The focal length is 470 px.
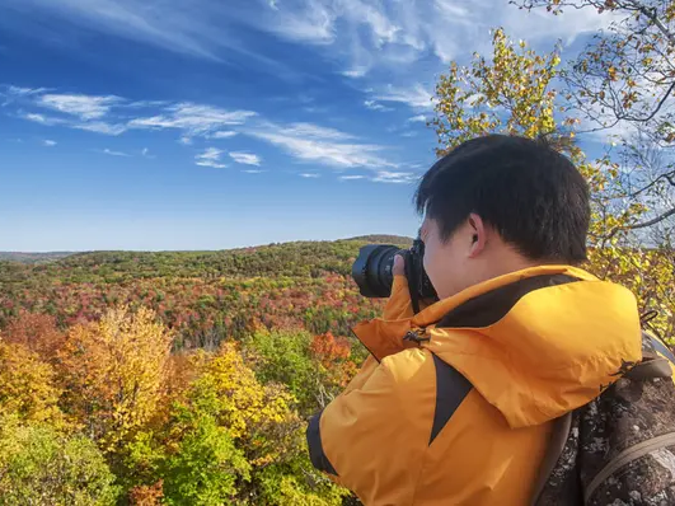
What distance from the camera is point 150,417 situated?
19.8 metres

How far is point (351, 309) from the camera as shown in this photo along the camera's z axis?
58797mm

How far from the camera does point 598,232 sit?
4879 millimetres

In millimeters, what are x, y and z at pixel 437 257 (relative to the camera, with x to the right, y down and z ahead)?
(247, 11, 1146)

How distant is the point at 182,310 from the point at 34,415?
46.2 m

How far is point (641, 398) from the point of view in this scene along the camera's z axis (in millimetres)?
856

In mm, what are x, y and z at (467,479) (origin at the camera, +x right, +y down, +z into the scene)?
(233, 408, 838)

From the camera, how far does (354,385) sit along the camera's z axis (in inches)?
40.7

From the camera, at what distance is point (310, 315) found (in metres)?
58.4

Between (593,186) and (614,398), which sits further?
(593,186)

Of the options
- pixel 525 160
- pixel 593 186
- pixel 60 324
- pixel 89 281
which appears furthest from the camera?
pixel 89 281

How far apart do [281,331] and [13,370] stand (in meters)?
15.6

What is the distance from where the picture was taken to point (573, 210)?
1.09 meters

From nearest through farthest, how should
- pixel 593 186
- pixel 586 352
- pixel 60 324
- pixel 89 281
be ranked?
pixel 586 352, pixel 593 186, pixel 60 324, pixel 89 281

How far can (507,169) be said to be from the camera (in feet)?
3.53

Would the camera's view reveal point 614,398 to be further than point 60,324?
No

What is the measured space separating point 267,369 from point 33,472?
13944 mm

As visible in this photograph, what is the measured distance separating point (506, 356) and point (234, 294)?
234 feet

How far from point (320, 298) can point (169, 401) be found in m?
44.9

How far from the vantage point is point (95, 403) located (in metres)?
19.4

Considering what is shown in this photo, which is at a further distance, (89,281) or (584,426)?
(89,281)

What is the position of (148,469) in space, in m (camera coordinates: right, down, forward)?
(-6.89, 7.89, 17.08)

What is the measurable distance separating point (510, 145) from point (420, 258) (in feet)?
1.35
